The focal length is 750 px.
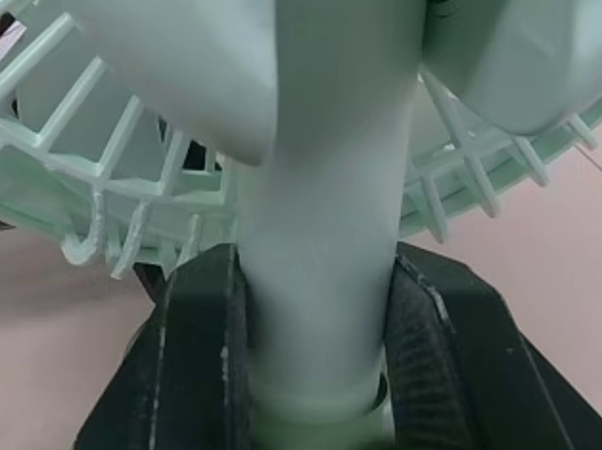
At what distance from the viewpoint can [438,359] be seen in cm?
7.0

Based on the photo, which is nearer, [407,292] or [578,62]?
[578,62]

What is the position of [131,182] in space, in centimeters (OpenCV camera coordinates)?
(-2.2, -0.5, 9.4)

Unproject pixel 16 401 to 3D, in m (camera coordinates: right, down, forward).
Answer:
(-0.086, 0.053, 0.223)

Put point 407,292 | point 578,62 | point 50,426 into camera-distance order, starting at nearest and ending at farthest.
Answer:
point 578,62 → point 407,292 → point 50,426

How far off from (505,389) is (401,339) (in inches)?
0.70

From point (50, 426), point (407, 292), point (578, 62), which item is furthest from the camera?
point (50, 426)

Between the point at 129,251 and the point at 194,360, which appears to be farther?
the point at 129,251

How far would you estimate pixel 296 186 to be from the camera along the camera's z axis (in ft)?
0.25

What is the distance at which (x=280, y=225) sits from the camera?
78 mm

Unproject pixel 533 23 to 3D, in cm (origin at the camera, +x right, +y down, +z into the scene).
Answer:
(1.8, -1.6, 5.9)

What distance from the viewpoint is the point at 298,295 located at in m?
0.08

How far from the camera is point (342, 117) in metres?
0.07

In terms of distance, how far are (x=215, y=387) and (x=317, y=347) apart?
0.02m

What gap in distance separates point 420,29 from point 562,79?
0.01m

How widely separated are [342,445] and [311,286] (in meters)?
0.02

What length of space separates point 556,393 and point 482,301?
1.1 cm

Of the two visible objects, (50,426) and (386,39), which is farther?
(50,426)

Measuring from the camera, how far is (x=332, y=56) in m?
0.07

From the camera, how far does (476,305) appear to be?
2.88 inches

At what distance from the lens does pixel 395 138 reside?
7.6 centimetres

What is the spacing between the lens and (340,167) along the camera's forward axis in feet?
0.24

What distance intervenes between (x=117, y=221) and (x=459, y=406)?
0.05 metres
